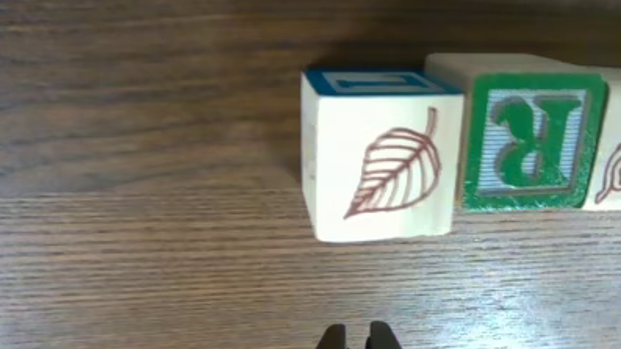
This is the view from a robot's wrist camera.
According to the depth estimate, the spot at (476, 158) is 4 inches from the camera.
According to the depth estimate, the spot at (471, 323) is 6 inches from the camera.
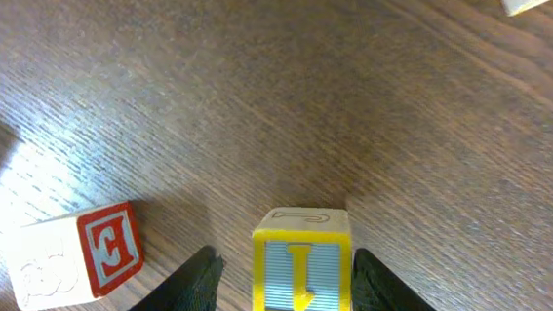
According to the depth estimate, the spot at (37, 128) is 6 inches from the camera.
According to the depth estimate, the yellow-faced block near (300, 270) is 4 inches from the camera.
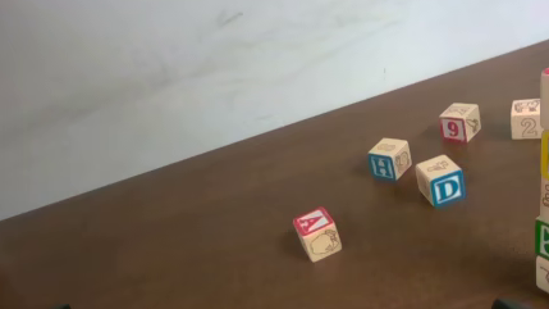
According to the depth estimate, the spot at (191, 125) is 25 inches from the camera.
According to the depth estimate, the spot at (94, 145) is 25 inches from the camera.
